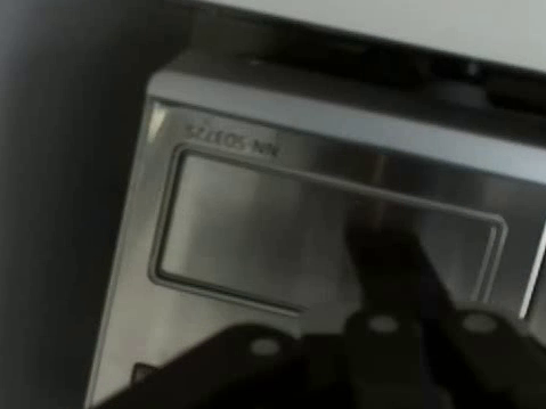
Operator: How far off is the big flat button at (236, 221) from whoever took this picture? Answer in a sentence.
Robot: The distance from the camera to the big flat button at (236, 221) is 17.0 cm.
Operator: Which one is deeper in the image, the surface at (302, 90) or the surface at (293, 343)? Answer in a sentence.
Robot: Of the surface at (293, 343) and the surface at (302, 90), the more remote from the camera is the surface at (302, 90).
Operator: Can you estimate how far the surface at (186, 277) is from the big flat button at (236, 221)? Answer in a sentence.
Robot: The segment joining the big flat button at (236, 221) and the surface at (186, 277) has a length of 1.6 cm.
Operator: Tell me by how much the surface at (186, 277) is farther from the camera than the surface at (472, 337). Answer in a sentence.
Robot: Relative to the surface at (472, 337), the surface at (186, 277) is further back by 4.7 cm.
